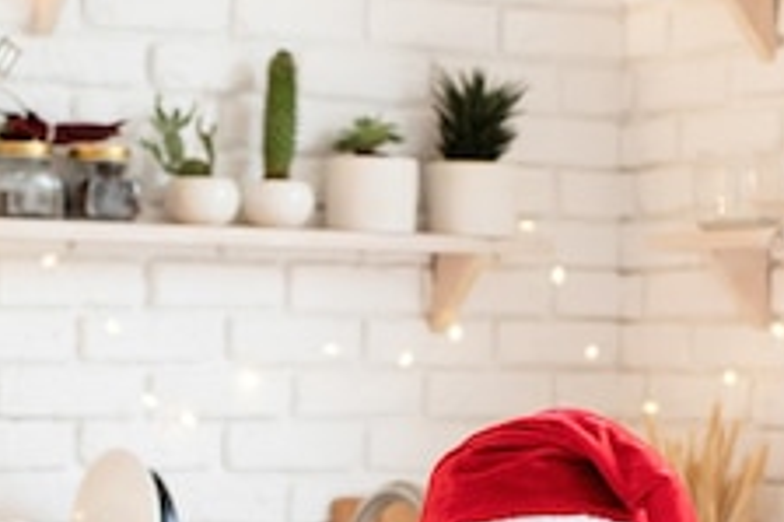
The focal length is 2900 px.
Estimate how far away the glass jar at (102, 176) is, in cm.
393.0
